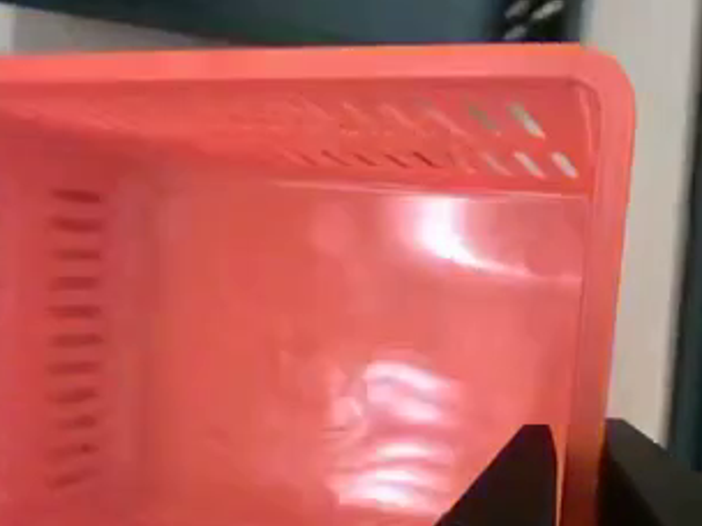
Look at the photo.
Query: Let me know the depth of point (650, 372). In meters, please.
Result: roughly 0.237 m
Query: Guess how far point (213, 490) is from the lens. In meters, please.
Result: roughly 0.202 m
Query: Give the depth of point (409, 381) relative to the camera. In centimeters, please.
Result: roughly 18.5 cm
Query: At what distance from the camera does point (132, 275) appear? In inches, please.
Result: roughly 8.3 in
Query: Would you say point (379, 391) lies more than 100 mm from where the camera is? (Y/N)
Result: Y
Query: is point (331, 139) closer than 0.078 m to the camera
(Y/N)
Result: N
